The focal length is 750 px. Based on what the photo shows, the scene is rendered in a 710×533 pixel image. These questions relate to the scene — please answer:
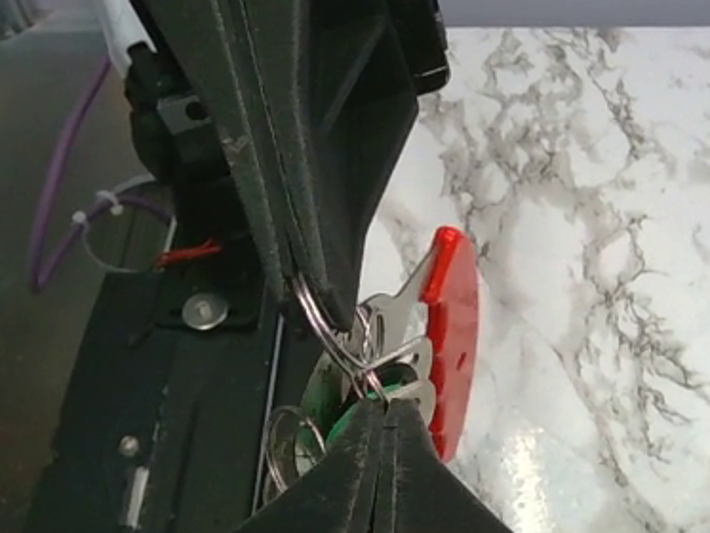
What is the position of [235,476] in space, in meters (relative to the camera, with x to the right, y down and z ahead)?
(-0.069, 0.122, 0.431)

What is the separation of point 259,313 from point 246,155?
36.3cm

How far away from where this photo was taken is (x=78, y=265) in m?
0.545

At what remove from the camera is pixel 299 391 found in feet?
1.536

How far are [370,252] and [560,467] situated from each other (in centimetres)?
20.3

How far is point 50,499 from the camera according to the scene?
42.8 cm

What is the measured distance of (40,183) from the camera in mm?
607

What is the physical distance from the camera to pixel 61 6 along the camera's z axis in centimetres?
76.7

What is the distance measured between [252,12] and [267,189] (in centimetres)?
3.3

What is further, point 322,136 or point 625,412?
point 625,412

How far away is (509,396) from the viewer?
1.472 feet

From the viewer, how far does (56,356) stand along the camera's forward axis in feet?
1.622

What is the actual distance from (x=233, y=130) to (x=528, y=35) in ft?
2.003

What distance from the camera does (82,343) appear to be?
499 mm

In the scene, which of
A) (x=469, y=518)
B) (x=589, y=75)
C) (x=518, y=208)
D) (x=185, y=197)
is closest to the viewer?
(x=469, y=518)

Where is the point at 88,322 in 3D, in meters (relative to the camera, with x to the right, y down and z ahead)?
(-0.176, 0.038, 0.510)

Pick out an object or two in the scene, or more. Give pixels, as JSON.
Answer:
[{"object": "red key", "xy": [452, 335]}, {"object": "keyring", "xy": [315, 320]}]

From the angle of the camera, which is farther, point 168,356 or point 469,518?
point 168,356
